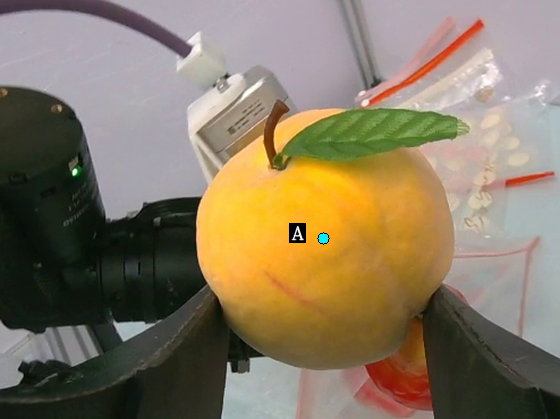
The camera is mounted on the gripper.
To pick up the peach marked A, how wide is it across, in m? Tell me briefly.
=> About 0.075 m, judging by the image.
